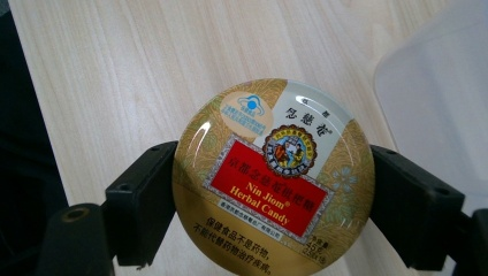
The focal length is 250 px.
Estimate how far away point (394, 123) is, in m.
0.175
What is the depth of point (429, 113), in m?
0.175
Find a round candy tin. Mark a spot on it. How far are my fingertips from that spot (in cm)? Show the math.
Where the fingertips would meet: pixel (263, 152), depth ~ 11.2 cm
Round candy tin: pixel (273, 169), depth ~ 7.4 cm
Forward = object depth - fingertip depth = 7.4 - 11.2 = -3.8 cm
Right of the fingertips ~ 0.0 cm
Down from the fingertips ~ 0.3 cm
Straight-line distance = sqrt(forward**2 + right**2 + down**2) = sqrt((-3.8)**2 + 0.0**2 + 0.3**2) = 3.8 cm
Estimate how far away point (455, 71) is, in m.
0.177
